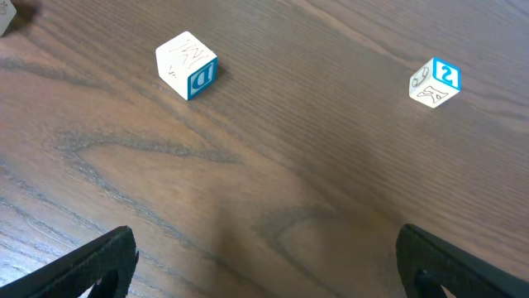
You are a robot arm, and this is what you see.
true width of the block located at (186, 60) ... 42 millimeters
